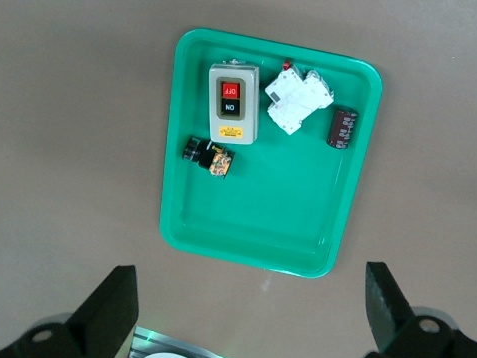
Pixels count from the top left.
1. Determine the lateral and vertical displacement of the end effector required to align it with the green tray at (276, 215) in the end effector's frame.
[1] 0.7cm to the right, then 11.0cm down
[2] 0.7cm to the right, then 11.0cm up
1
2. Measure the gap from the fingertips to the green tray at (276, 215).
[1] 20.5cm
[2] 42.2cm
2
